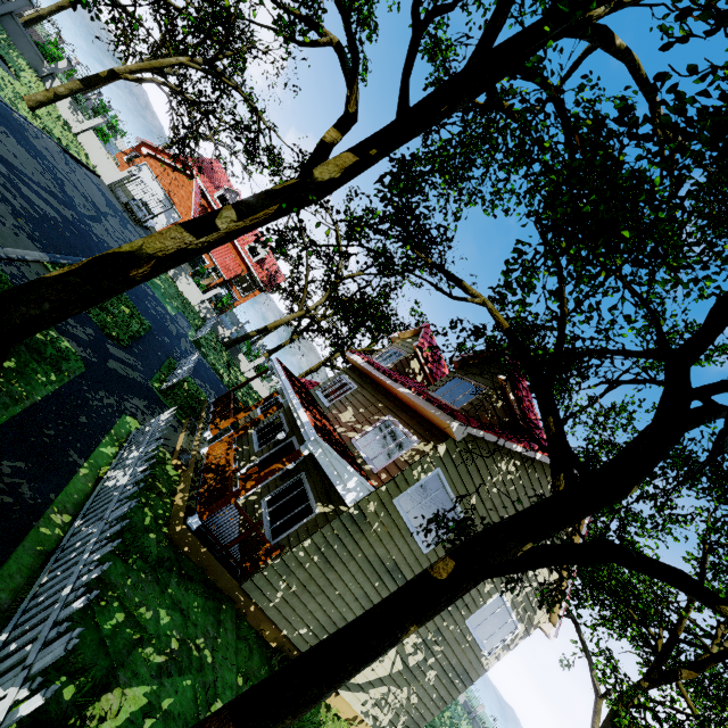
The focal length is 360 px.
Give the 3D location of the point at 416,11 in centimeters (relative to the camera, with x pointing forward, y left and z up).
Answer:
(712, -103, 689)

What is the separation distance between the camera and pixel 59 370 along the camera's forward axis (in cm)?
721

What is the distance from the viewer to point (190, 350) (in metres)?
18.6

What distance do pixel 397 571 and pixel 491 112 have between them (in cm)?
1382

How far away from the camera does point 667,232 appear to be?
708cm

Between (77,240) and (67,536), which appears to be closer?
(67,536)

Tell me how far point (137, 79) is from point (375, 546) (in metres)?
23.9

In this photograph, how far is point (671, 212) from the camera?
2.92 m

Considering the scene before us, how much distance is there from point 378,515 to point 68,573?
19.6 feet

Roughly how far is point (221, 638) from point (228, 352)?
24668 mm

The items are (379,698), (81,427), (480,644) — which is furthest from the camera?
(480,644)

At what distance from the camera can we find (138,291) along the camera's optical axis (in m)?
16.3

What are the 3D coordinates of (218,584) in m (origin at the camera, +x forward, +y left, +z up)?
(7.67, 3.06, -4.64)

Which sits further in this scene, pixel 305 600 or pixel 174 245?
pixel 305 600

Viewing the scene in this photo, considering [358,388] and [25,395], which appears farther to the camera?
[358,388]

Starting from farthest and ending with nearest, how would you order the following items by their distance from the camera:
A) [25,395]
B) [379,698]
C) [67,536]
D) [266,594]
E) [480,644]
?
[480,644] > [379,698] > [266,594] > [25,395] > [67,536]

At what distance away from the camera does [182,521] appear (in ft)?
23.6

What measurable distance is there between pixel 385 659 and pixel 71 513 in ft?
28.4

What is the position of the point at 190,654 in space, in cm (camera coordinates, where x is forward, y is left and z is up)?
(578, 275, -461)

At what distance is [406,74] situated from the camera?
7684 millimetres

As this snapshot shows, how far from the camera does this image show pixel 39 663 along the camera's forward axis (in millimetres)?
2982

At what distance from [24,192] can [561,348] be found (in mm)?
15175

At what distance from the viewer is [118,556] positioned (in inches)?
222
